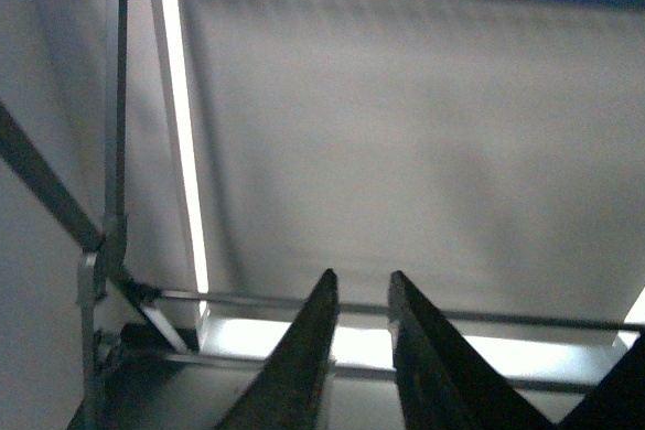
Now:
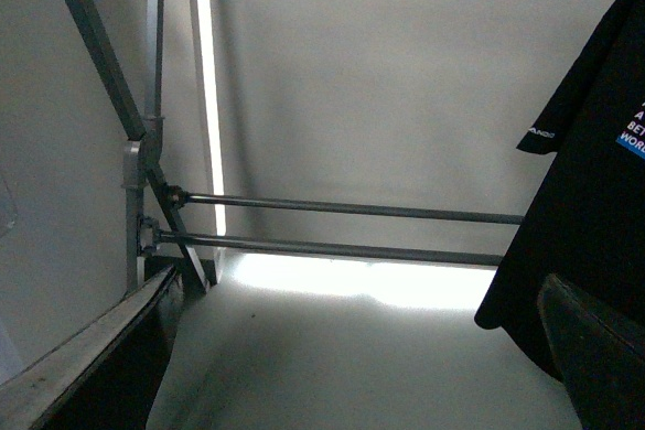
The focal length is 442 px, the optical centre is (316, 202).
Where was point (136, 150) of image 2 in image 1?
[92, 262]
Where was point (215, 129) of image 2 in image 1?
[194, 201]
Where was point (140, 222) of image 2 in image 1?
[98, 339]
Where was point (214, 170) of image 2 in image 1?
[195, 241]
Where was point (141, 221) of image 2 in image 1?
[99, 338]
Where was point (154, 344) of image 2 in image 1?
on the gripper
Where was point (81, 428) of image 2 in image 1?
on the gripper
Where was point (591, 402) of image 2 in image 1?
on the gripper
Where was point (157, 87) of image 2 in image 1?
[118, 186]
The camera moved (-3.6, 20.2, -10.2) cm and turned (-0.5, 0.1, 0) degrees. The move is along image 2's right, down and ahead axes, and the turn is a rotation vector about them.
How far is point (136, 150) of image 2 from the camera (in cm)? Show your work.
Same point in image 1: (92, 262)
Lens distortion: small
With the camera's turn undone = (92, 262) rotated by (0.5, -0.1, 0) degrees = (91, 258)
Parallax in y = 258 − 150 = 108 px
Pixels from centre = 258 − 202 = 56 px
Depth = (focal length × move down − pixels from centre × move ahead) ÷ parallax = (442 × 20.2 − 56 × (-10.2)) ÷ 108 = (8928.4 − (-571.2)) ÷ 108 = 9499.6 ÷ 108 = 88.0 cm
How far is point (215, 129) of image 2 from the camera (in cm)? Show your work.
Same point in image 1: (194, 201)
Lens distortion: small
With the camera's turn undone = (194, 201) rotated by (0.5, -0.1, 0) degrees = (193, 197)
Parallax in y = 197 − 129 = 68 px
Pixels from centre = 197 − 202 = -5 px
Depth = (focal length × move down − pixels from centre × move ahead) ÷ parallax = (442 × 20.2 − (-5) × (-10.2)) ÷ 68 = (8928.4 − 51) ÷ 68 = 8877.4 ÷ 68 = 130.5 cm
